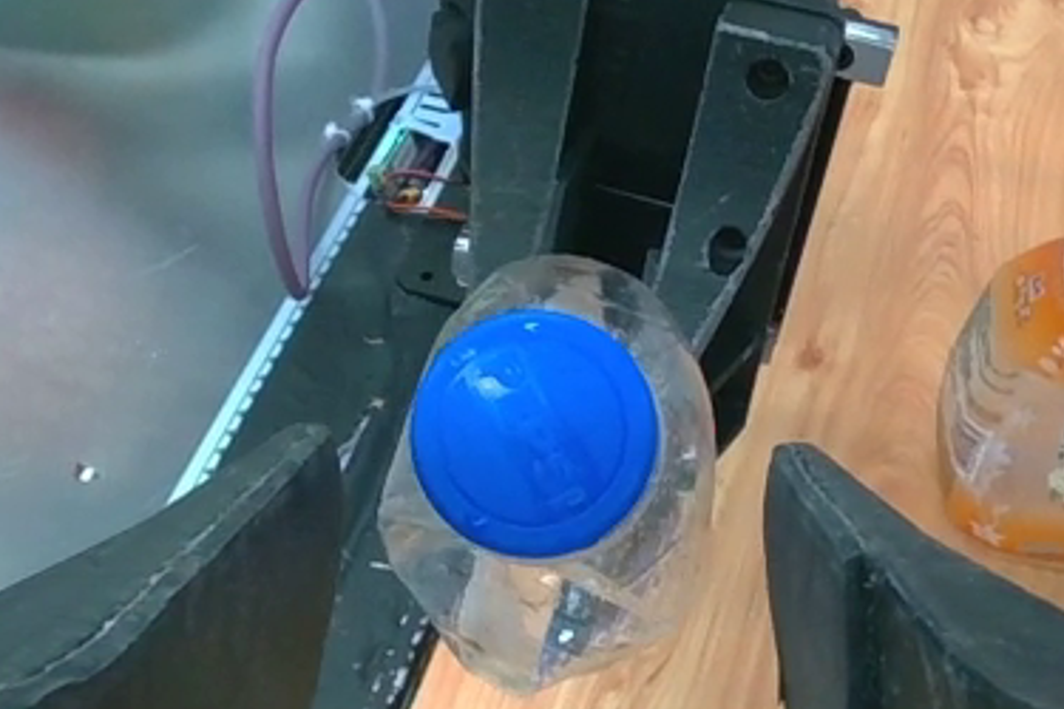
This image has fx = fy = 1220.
Prompt: Does the cap near (532, 406) fit in 7 centimetres of space side to side? (Y/N)
Response: Y

